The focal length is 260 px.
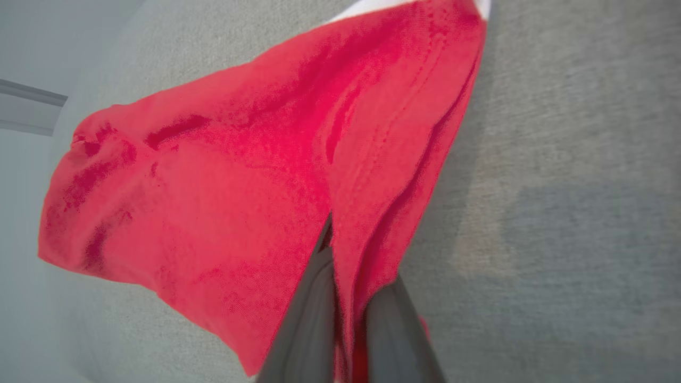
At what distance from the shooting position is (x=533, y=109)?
8.7 centimetres

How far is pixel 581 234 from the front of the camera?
0.081 meters

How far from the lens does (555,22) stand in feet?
0.277

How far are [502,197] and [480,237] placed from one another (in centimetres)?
1.6

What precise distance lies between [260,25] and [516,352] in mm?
197

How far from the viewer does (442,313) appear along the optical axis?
10.1 centimetres

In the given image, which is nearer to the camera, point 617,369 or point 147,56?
point 617,369

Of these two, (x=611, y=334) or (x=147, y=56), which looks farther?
(x=147, y=56)

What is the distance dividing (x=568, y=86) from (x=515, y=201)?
0.137ft

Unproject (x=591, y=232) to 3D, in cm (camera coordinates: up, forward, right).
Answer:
(-1.3, 8.0, 8.1)

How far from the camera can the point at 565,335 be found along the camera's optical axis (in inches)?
3.24

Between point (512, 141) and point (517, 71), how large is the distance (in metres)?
0.025

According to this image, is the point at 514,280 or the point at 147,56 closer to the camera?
the point at 514,280

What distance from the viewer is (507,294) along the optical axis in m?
0.090

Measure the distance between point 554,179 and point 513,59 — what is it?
0.044 metres

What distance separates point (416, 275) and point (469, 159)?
50 mm

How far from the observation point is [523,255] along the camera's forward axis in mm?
88

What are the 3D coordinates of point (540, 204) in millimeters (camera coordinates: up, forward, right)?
(-4, 86, 68)

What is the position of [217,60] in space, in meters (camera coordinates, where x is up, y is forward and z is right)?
(0.086, 0.168, -0.080)

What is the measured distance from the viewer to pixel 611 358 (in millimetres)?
76

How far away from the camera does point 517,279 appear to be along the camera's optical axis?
89 mm
